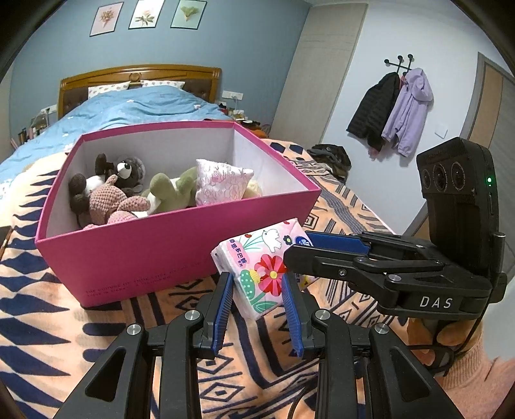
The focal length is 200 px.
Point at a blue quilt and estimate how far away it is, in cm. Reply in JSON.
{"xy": [128, 109], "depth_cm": 95.2}
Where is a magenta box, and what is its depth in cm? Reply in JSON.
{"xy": [138, 257], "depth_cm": 13.9}
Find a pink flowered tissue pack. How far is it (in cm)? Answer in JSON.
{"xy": [262, 268], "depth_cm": 12.1}
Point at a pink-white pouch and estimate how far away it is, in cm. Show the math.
Location: (218, 182)
Edge pixels: (197, 182), (248, 184)
Size in the image = √((248 − 197)² + (184 − 182)²) = 51 px
Actual size ≈ 6.5 cm
Depth = focal length × actual size / size in the image = 200 × 6.5 / 51 = 25.5 cm
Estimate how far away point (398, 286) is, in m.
0.071
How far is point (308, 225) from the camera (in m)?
0.346
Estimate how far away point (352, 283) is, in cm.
9.9
